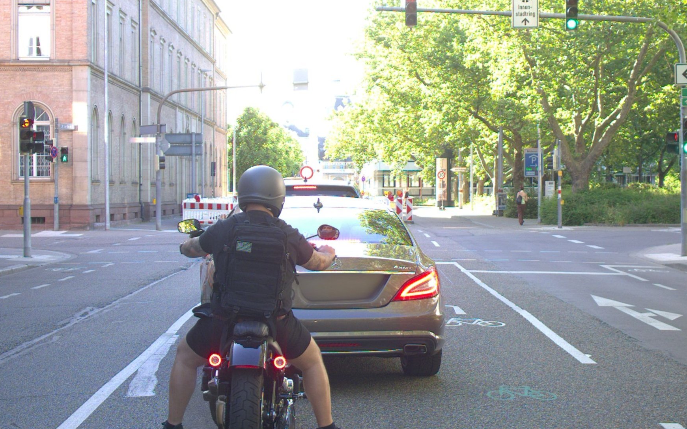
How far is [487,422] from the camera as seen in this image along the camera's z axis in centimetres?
885

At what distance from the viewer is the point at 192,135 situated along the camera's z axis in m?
64.8

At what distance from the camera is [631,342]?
1364 cm

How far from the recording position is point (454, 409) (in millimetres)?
9347

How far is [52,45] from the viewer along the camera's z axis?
48.7 metres

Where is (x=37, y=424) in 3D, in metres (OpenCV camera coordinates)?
(-1.99, 1.36, 8.83)

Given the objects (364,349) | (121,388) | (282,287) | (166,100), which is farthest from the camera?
(166,100)

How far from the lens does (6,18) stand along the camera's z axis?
48329 millimetres

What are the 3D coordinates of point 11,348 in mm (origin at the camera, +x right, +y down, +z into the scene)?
(-3261, 1312, 13299)

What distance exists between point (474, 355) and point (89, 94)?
124ft

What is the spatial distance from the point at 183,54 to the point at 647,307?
54.4 meters

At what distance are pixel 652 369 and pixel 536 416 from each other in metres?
2.74

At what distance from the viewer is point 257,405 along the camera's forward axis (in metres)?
6.72

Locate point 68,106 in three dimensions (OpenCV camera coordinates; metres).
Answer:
(-9.84, -3.82, 48.36)

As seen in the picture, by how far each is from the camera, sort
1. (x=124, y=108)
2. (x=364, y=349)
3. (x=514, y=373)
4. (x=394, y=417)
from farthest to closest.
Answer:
1. (x=124, y=108)
2. (x=514, y=373)
3. (x=364, y=349)
4. (x=394, y=417)

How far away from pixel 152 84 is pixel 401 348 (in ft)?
170

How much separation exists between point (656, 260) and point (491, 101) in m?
40.8

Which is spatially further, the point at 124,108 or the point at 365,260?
the point at 124,108

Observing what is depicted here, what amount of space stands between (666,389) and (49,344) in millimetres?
6325

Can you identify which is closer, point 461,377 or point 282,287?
point 282,287

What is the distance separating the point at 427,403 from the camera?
956cm

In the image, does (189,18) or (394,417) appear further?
(189,18)

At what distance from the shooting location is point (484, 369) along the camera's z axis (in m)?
11.4
